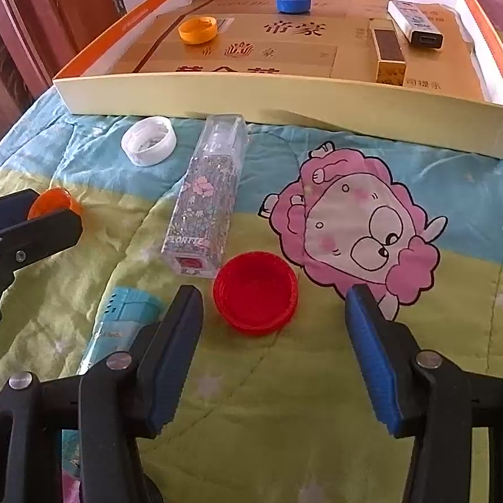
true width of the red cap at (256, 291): 3 centimeters.
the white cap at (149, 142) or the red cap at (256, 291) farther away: The white cap.
